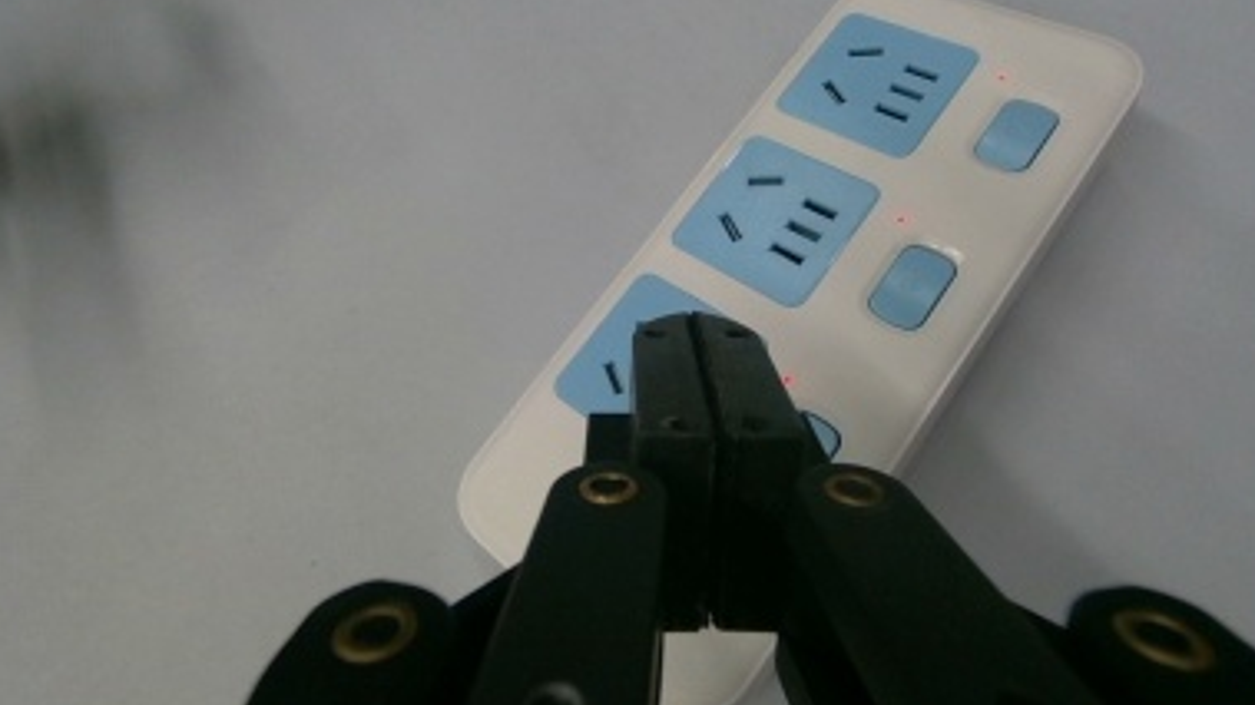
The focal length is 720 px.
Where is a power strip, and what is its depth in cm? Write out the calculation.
Pixel: (855, 230)
Opposite edges: (679, 197), (941, 406)
Apparent span = sqrt((941 - 679)^2 + (406 - 197)^2) = 335 px
Physical span ≈ 7.1 cm
Distance from the camera = focal length * physical span / apparent span = 720 * 7.1 / 335 = 15.3 cm
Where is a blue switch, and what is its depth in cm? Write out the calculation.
Pixel: (1021, 127)
Opposite edges: (996, 121), (1039, 151)
Apparent span = sqrt((1039 - 996)^2 + (151 - 121)^2) = 52 px
Physical span ≈ 1.1 cm
Distance from the camera = focal length * physical span / apparent span = 720 * 1.1 / 52 = 15.2 cm
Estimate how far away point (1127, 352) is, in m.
0.152
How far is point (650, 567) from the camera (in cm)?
5.9
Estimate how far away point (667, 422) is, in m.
0.077
